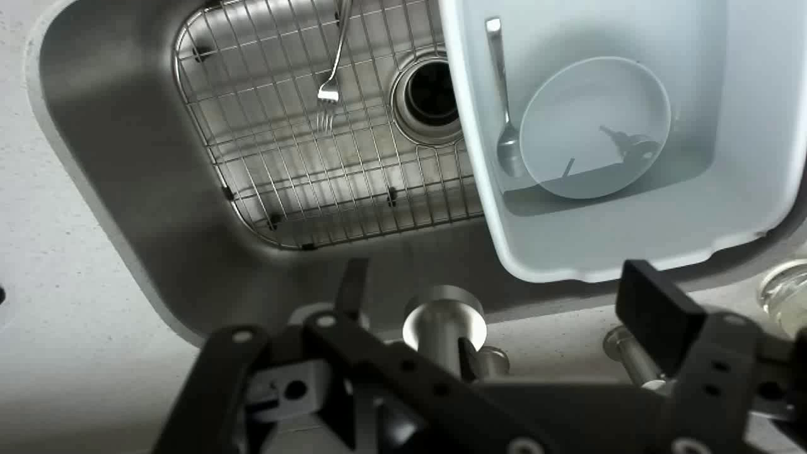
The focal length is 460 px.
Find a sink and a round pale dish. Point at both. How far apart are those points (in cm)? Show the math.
Sink: at (113, 145), depth ≈ 50.1 cm
Round pale dish: at (592, 120), depth ≈ 57.8 cm
Difference in the image plane ≈ 55.1 cm
Depth difference = 57.8 − 50.1 = 7.7 cm
Distance = √(difference in the image plane² + depth difference²) = √(55.1² + 7.7²) = 55.6 cm
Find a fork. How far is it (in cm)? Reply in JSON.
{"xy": [333, 82], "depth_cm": 61.2}
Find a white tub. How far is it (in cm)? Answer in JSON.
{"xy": [750, 220], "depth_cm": 49.9}
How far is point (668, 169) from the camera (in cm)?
59.1
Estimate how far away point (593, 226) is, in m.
0.564
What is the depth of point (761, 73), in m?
0.474
